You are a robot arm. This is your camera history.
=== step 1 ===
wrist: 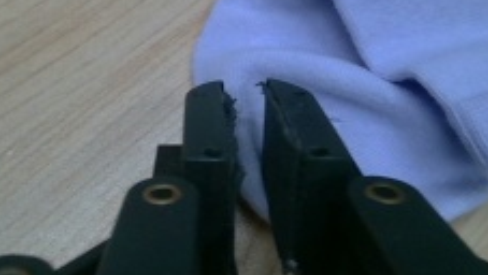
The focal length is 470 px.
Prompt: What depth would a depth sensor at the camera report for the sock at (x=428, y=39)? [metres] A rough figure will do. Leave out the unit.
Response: 0.12

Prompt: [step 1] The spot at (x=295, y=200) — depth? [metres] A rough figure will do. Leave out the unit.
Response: 0.08

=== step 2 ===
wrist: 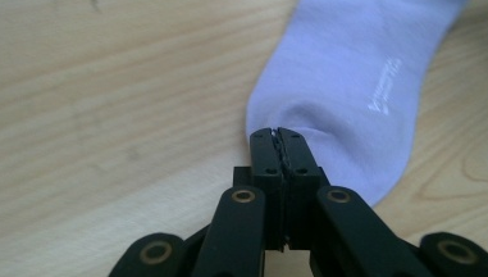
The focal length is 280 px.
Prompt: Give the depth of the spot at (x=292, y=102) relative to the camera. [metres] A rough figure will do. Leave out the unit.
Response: 0.13

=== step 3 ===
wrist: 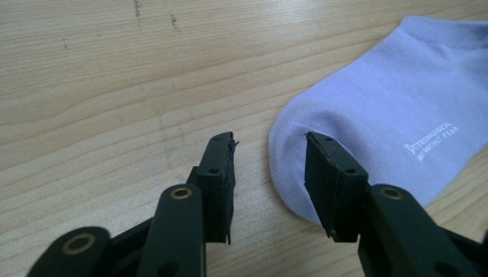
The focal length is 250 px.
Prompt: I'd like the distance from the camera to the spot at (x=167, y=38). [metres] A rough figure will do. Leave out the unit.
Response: 0.15

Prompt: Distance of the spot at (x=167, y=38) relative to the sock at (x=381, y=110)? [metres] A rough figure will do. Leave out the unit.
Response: 0.13

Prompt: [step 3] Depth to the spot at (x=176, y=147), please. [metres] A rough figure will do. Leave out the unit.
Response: 0.12

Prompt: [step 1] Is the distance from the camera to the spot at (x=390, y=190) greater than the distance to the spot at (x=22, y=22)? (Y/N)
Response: N.

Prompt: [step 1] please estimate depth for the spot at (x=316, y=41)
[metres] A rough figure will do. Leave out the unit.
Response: 0.12

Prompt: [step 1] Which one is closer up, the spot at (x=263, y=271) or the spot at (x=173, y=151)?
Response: spot at (x=173, y=151)

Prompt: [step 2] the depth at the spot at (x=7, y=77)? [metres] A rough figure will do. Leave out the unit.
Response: 0.14

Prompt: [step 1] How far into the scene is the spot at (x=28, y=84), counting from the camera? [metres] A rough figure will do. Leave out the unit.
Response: 0.11

